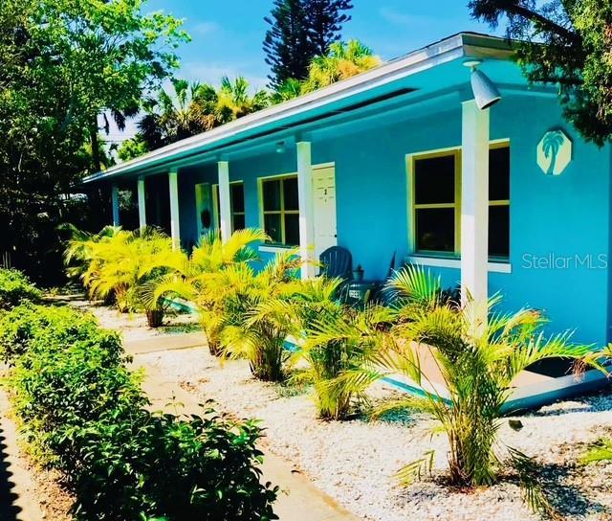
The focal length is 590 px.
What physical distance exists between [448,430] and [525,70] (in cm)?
285

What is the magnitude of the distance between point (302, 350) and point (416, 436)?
1081mm

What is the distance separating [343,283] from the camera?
8570 millimetres

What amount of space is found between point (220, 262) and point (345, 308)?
8.66 feet

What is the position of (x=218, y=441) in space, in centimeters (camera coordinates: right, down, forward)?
(-38, 80, 261)

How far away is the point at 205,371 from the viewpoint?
6.71 meters

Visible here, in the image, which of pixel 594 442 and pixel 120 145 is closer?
pixel 594 442

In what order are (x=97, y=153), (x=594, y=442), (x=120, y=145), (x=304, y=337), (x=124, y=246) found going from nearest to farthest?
1. (x=594, y=442)
2. (x=304, y=337)
3. (x=124, y=246)
4. (x=97, y=153)
5. (x=120, y=145)

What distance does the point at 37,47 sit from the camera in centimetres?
1753

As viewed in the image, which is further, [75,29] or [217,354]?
[75,29]

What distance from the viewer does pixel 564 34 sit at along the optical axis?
4414 millimetres

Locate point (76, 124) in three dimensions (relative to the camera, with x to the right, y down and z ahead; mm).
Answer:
(-7267, -4294, 18859)

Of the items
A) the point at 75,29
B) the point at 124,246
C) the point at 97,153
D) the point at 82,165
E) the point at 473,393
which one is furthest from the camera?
the point at 97,153

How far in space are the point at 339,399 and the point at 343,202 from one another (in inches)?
217

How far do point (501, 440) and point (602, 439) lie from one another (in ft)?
2.18

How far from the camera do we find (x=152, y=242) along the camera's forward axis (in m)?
10.2

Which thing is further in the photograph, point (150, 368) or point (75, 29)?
point (75, 29)

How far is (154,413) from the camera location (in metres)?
3.25

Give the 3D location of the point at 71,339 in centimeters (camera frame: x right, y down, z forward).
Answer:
(-199, 67, 504)

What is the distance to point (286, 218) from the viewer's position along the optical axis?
12180 mm

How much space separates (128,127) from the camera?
103 feet

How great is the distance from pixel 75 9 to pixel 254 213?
31.3 ft

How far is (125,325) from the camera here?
32.4 feet
